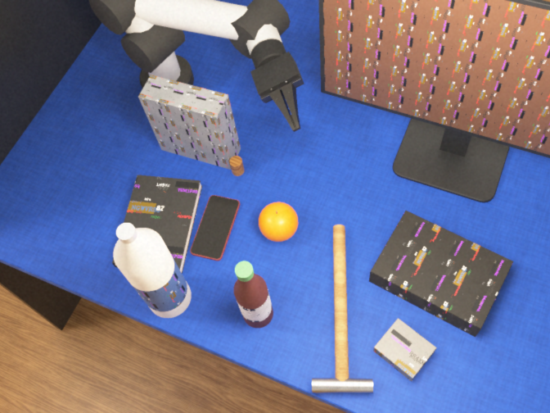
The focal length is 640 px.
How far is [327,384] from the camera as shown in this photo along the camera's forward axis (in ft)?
3.779

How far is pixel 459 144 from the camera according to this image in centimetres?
133.6

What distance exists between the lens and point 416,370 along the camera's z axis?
1.151 meters

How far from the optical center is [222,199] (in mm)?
1368

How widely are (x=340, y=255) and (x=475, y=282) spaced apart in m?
0.262

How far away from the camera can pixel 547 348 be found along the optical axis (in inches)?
46.32

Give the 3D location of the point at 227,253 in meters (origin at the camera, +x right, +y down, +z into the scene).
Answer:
(-0.099, 0.098, 1.317)

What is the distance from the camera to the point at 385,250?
48.56 inches

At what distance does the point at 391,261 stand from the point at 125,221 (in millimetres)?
559

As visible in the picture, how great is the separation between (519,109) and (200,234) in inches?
26.34

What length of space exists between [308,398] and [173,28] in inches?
42.82

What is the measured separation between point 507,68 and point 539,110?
0.114m

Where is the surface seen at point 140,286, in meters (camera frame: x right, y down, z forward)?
(-0.235, 0.139, 1.106)

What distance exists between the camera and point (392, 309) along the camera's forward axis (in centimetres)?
123.4

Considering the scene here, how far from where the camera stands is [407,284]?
119.8 centimetres

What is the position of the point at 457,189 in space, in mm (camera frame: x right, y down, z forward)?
(381, -35, 1332)

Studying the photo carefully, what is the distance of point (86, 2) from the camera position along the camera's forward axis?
5.126 ft

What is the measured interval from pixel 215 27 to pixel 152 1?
5.54 inches
